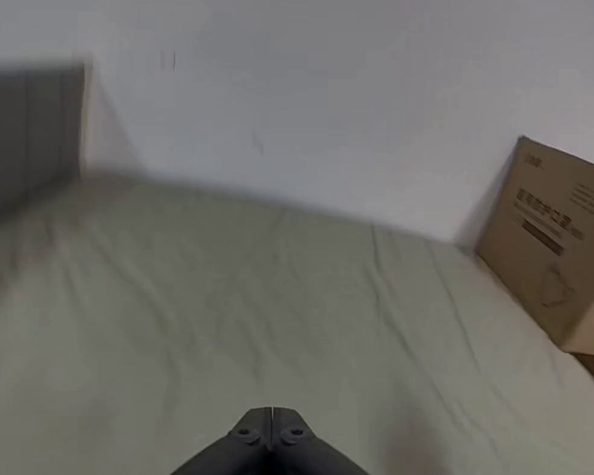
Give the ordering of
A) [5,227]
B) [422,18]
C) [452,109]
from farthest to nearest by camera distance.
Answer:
[452,109]
[422,18]
[5,227]

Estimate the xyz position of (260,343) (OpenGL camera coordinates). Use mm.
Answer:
(-49, -144, -446)

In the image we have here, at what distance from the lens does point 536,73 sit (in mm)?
972

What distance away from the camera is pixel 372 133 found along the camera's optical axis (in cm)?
107.4

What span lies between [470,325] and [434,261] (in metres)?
0.288

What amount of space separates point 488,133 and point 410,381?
1001 millimetres

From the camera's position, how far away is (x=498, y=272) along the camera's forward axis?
1100 mm

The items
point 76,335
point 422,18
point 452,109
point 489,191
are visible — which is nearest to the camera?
point 76,335

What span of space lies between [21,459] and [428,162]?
125.7 cm

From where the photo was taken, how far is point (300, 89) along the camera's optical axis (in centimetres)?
99.5

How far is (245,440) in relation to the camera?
0.082m

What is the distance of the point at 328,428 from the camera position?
0.355m

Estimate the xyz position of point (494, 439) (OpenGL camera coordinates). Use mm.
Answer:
(307, -296, -402)

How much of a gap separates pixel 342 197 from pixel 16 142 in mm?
989

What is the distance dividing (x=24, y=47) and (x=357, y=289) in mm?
1314

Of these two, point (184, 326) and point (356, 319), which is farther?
point (356, 319)

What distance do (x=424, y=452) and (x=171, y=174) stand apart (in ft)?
3.457

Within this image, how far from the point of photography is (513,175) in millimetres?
1118

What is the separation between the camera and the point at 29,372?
0.276 m

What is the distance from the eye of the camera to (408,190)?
117.2 centimetres

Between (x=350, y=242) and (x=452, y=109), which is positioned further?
(x=452, y=109)

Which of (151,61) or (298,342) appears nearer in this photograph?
(298,342)

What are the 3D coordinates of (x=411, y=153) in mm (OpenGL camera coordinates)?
(391, 290, -1109)
